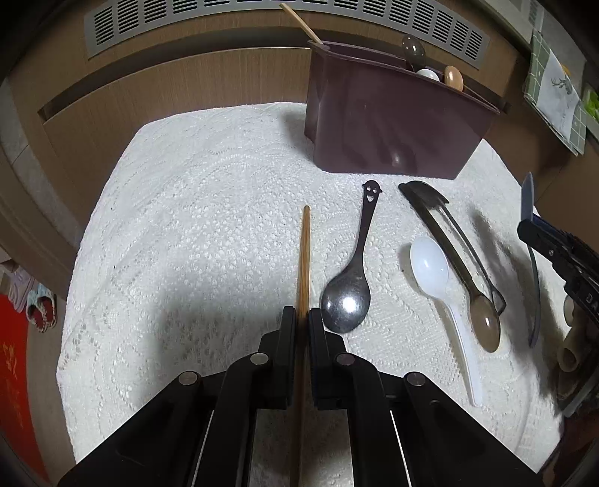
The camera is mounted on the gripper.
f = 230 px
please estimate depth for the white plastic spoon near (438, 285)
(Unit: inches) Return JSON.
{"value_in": 6}

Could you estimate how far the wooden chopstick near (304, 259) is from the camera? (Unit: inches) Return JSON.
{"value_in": 6}

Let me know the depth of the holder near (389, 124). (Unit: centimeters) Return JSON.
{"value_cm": 15}

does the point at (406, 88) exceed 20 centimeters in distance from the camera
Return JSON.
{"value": false}

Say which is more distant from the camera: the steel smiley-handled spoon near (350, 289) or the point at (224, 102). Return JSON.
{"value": "point at (224, 102)"}

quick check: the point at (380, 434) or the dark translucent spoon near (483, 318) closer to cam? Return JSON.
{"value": "point at (380, 434)"}

